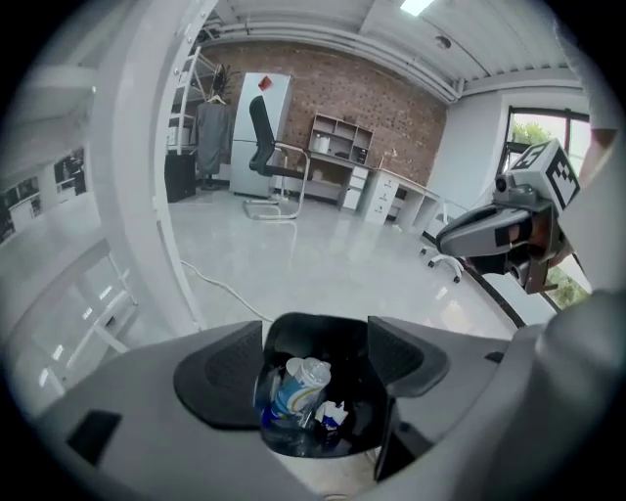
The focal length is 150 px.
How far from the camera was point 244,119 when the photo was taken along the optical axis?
4.162 feet

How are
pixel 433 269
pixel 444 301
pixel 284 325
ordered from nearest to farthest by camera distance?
1. pixel 284 325
2. pixel 444 301
3. pixel 433 269

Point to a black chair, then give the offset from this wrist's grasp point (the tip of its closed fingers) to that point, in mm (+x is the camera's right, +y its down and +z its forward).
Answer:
(269,158), offset (-358, -764, 914)

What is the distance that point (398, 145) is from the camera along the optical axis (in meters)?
1.96

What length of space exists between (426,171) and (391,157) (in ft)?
2.66

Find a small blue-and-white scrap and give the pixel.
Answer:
(333, 416)

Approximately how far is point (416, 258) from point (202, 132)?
9.519 feet

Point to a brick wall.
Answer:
(362, 99)

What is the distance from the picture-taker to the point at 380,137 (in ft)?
6.27

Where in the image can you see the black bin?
[386, 432]

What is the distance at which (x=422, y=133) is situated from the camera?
1.82 meters

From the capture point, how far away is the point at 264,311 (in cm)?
52.5

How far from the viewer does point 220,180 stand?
211.6 centimetres

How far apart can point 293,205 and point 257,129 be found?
3.219 feet

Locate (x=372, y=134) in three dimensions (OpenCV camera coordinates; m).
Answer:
(0.877, -1.733, 1.825)

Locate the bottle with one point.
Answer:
(298, 387)

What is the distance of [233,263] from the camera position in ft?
2.31

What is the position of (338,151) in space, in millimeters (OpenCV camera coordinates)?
(373, -1479, 1983)

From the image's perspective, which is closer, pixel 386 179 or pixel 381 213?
pixel 386 179

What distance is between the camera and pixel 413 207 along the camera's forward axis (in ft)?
7.01

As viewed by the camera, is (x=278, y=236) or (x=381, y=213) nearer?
(x=278, y=236)

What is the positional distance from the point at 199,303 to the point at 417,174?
3.30 metres
